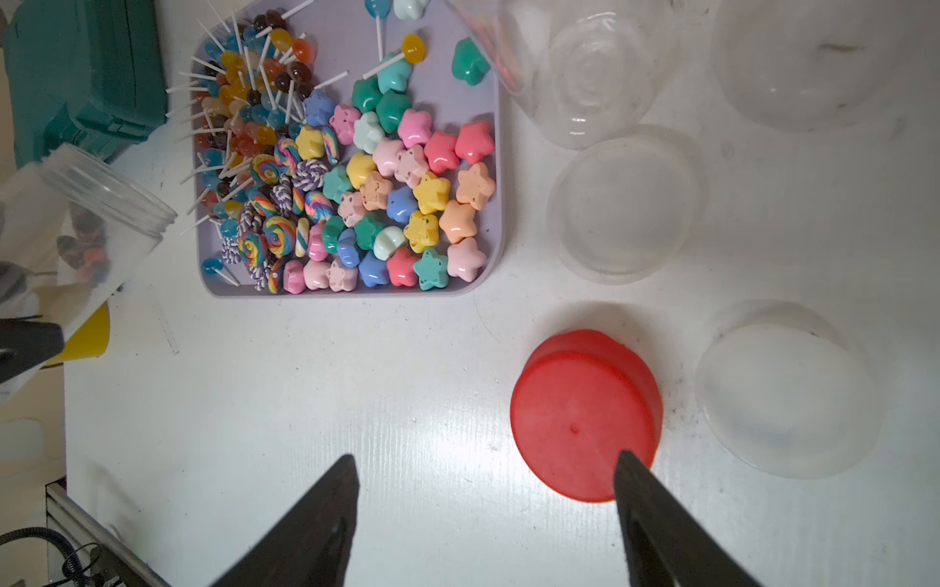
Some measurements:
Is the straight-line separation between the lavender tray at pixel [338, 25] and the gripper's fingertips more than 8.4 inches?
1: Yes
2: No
1
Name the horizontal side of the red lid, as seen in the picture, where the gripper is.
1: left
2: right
1
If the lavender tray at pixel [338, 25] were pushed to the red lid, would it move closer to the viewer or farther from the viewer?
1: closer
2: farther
1
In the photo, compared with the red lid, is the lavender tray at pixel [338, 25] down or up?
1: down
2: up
2
